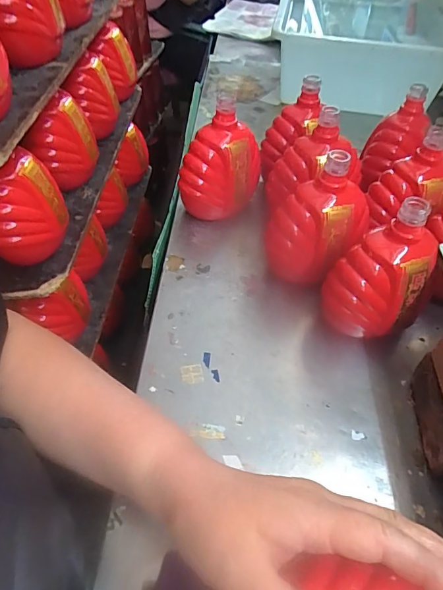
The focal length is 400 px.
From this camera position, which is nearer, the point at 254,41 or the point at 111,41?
the point at 111,41

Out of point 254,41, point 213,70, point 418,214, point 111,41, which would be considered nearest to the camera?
point 418,214

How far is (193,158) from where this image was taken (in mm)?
542

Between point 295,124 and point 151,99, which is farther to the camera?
point 151,99

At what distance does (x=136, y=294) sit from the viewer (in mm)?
939

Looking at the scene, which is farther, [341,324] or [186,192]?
[186,192]

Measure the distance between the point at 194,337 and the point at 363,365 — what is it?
19.5 centimetres

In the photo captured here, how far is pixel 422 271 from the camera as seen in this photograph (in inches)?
15.78

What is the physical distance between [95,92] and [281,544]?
26.83 inches

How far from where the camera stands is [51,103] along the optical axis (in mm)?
543

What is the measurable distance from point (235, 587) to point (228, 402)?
9.14 inches

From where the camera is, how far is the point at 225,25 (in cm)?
105.9

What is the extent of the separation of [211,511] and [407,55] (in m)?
0.82

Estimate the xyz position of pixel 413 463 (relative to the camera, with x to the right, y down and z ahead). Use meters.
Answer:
(0.182, 0.160, 0.381)

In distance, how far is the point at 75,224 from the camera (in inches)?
22.79

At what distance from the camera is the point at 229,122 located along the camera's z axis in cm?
52.6

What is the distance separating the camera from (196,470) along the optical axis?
0.23 m

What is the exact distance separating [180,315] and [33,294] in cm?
18.8

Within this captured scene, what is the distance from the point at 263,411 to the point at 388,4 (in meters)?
1.06

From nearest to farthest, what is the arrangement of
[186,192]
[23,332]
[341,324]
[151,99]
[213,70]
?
[23,332] → [341,324] → [186,192] → [213,70] → [151,99]

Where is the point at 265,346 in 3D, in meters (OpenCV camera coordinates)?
(0.052, 0.060, 0.472)

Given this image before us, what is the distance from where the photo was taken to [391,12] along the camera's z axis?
1022 mm

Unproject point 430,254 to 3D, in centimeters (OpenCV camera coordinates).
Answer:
(21.0, -4.1, 40.3)
